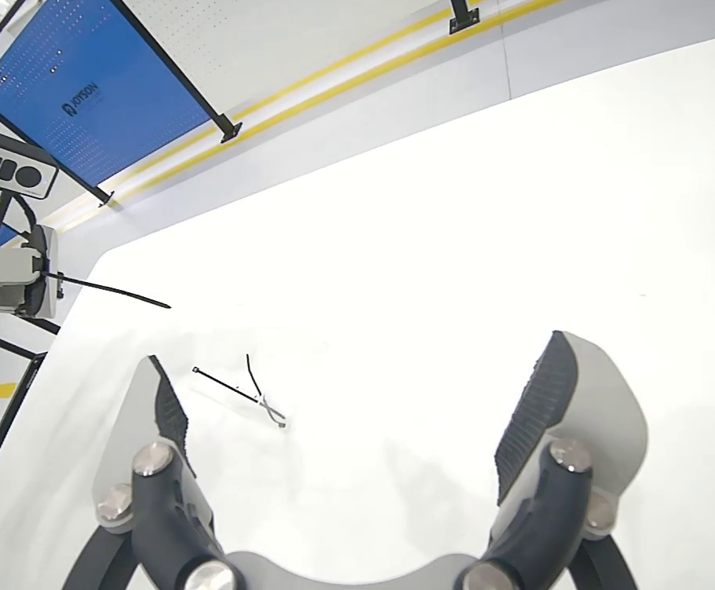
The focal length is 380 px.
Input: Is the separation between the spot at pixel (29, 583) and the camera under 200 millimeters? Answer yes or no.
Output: no
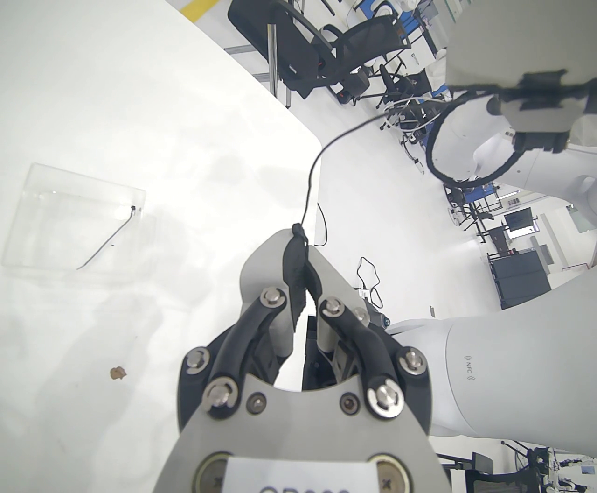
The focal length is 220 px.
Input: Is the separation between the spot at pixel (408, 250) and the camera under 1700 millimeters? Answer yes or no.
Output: no
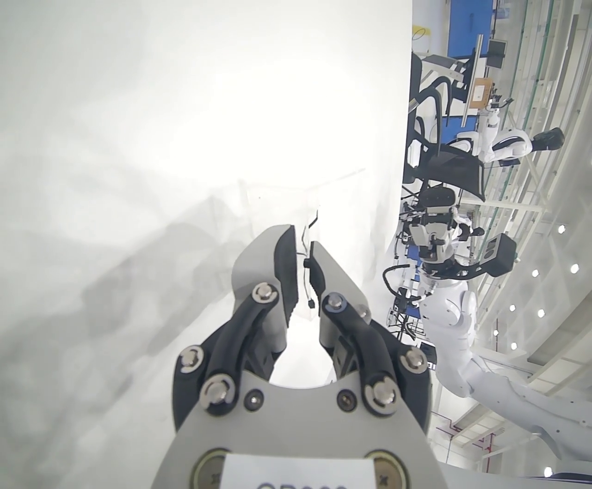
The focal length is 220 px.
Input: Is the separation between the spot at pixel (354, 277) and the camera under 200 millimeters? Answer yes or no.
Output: no
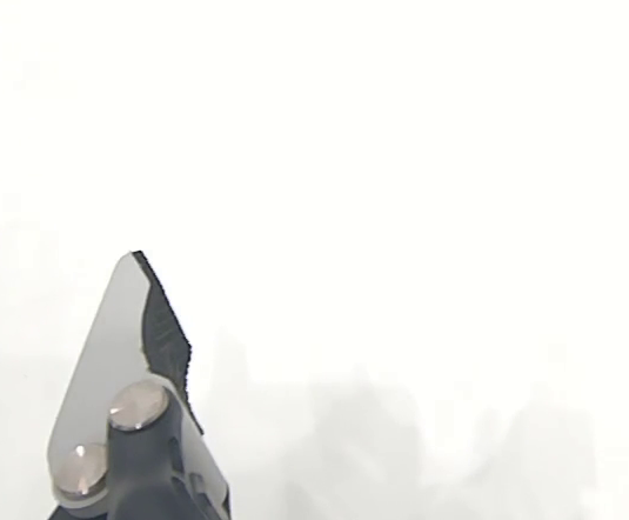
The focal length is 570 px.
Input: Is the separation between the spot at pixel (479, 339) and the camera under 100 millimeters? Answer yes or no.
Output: no
